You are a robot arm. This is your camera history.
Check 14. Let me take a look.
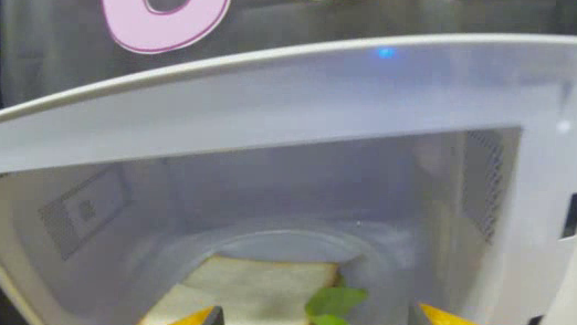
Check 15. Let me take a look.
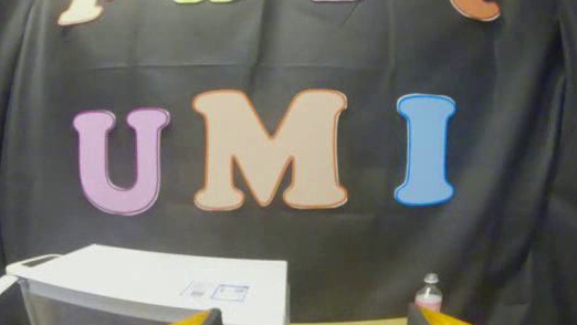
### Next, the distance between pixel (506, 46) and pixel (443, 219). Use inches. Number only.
25.5

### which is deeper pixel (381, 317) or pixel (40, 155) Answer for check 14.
pixel (381, 317)

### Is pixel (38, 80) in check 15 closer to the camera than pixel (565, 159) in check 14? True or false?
false

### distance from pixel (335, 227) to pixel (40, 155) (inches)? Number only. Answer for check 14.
13.3

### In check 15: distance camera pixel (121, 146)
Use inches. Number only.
37.3

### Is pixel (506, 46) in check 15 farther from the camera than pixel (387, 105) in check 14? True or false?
true

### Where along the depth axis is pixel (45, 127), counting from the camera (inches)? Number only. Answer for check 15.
37.7

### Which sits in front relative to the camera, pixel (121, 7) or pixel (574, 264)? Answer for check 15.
pixel (574, 264)

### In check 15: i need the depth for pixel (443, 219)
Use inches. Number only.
36.1

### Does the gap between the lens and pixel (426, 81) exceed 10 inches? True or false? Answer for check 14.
false

